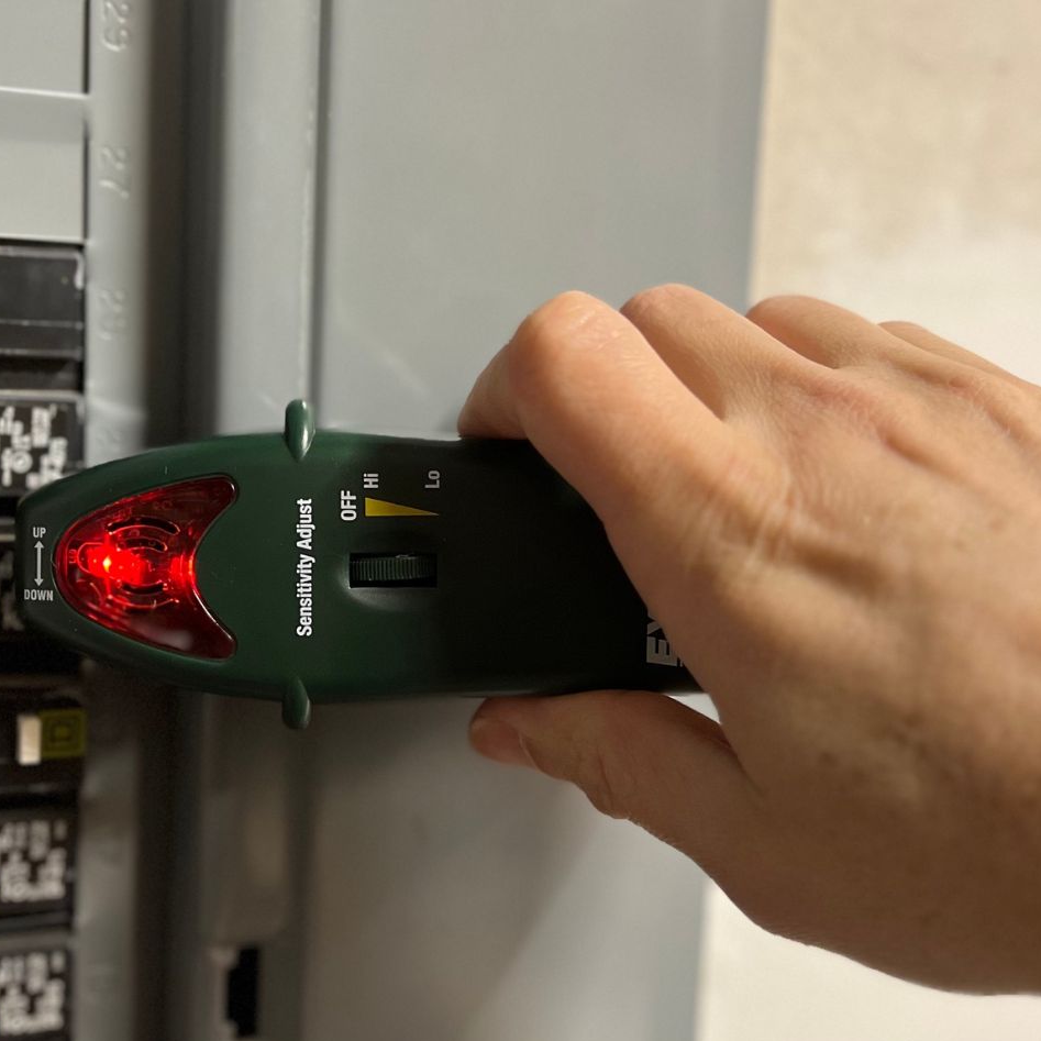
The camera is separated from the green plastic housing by 29.1 cm.
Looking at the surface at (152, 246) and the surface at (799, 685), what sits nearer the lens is the surface at (799, 685).
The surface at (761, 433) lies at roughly 27.4 cm from the camera.
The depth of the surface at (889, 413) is 27.4 cm.
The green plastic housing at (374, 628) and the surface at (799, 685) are 6.9 cm apart.
